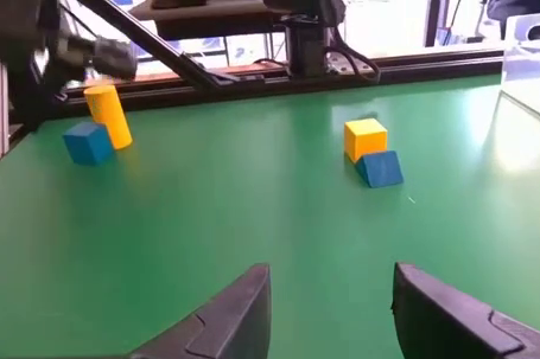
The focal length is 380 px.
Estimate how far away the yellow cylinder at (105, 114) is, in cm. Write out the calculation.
Real size ≈ 2.9 cm
Endpoints: (93, 119), (122, 109)
Size in pixels = √((122 - 93)² + (119 - 109)²) = 31 px
Distance from the camera = focal length · real size / size in pixels = 380 · 2.9 / 31 = 35.5 cm
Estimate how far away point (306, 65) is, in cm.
50.9
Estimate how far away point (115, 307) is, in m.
0.224
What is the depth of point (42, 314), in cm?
22.2
